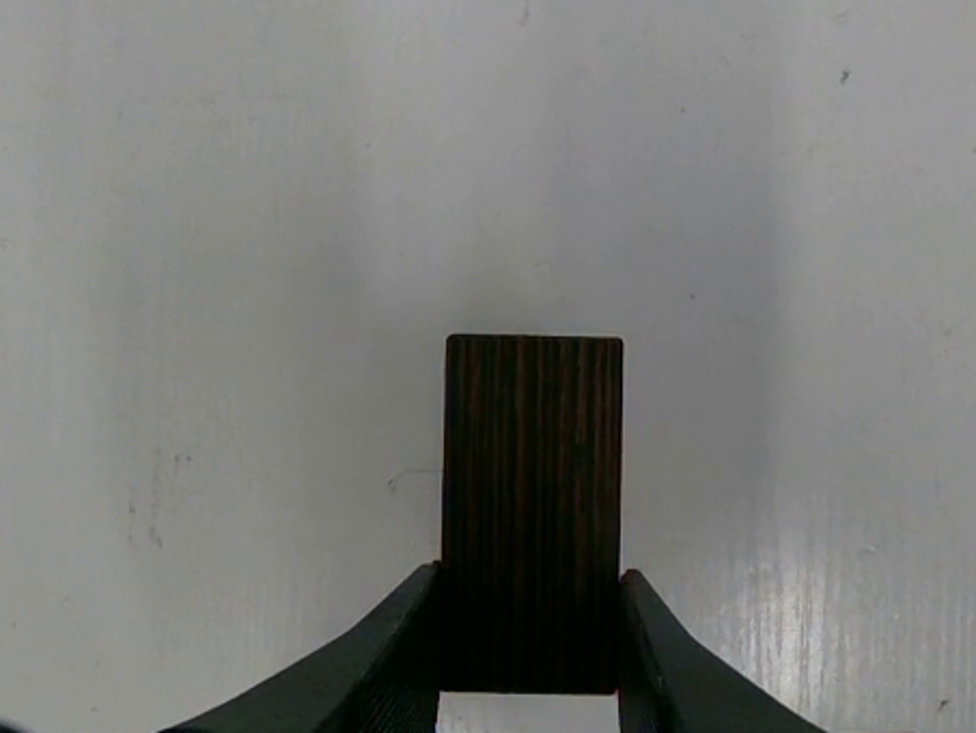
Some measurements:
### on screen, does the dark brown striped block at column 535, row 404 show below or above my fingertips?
above

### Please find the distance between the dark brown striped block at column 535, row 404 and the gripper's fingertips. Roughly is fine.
33 mm

